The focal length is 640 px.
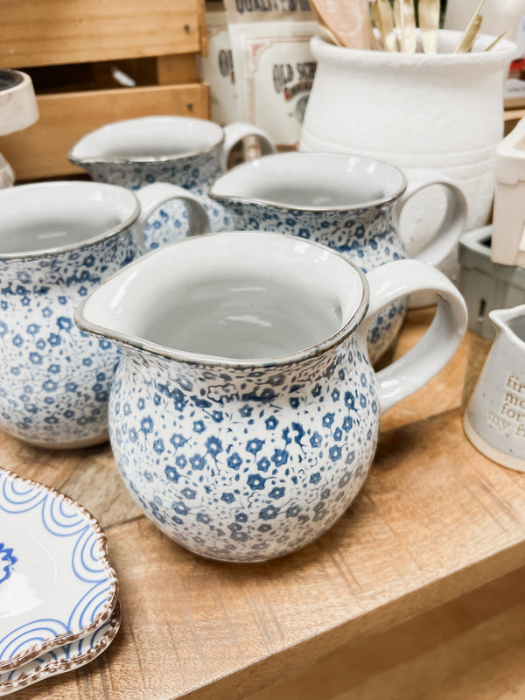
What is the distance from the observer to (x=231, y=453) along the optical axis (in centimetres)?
38

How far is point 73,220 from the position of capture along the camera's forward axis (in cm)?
58

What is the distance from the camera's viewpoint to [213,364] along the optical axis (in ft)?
1.13

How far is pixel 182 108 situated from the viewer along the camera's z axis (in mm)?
804

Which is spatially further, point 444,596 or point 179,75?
point 179,75

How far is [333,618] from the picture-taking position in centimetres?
43

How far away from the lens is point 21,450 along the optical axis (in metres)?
0.57

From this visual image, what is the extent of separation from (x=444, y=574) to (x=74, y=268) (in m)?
0.35

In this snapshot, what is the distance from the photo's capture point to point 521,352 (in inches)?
18.9

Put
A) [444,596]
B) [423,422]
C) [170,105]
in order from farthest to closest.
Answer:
1. [170,105]
2. [423,422]
3. [444,596]

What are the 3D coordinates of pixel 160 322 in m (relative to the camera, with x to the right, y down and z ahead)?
(-0.08, -0.02, 0.47)

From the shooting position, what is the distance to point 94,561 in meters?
0.43

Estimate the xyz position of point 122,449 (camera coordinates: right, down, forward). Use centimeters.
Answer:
(-9, 6, 42)

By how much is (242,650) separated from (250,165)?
16.4 inches

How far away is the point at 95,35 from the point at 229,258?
414mm

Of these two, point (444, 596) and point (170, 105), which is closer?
point (444, 596)

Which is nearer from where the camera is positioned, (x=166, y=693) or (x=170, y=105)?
(x=166, y=693)

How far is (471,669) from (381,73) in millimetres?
652

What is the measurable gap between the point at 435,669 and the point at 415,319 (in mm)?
404

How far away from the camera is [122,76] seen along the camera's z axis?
87 cm

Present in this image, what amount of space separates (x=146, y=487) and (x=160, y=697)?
0.13 meters

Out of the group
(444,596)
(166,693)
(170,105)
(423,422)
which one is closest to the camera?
(166,693)

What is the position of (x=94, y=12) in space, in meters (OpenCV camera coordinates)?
(-0.19, -0.38, 0.72)
